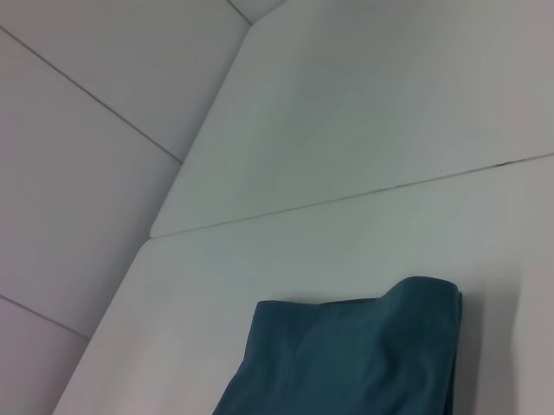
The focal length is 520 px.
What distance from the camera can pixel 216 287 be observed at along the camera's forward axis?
71.2cm

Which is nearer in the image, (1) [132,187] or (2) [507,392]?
(2) [507,392]

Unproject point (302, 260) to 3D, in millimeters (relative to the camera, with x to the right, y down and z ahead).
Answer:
(24, 59, 606)

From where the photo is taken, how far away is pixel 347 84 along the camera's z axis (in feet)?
2.512

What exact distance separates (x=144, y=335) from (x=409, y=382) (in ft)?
1.594

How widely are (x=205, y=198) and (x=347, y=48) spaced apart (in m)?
0.341

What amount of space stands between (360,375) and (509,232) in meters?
0.171

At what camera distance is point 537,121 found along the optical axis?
0.472 m

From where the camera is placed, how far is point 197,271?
2.560 ft

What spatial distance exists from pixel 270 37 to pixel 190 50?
0.601 ft

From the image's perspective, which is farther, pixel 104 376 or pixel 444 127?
pixel 104 376

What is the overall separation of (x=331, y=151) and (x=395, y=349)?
1.074 ft

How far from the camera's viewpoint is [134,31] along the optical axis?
3.564 ft

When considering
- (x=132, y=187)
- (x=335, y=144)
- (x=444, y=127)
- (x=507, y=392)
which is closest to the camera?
(x=507, y=392)

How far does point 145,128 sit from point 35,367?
0.498 m

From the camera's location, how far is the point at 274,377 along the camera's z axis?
52.3cm

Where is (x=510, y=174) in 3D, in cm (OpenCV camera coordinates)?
(19.8, -3.1, 46.0)

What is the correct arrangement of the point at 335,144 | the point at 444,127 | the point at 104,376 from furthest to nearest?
1. the point at 104,376
2. the point at 335,144
3. the point at 444,127

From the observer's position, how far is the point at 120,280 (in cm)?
103.3

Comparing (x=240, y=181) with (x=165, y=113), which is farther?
(x=165, y=113)

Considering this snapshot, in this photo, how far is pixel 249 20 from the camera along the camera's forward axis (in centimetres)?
126.7

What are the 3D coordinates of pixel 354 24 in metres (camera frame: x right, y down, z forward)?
(0.118, -0.304, 0.864)

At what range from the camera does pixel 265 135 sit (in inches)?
34.40
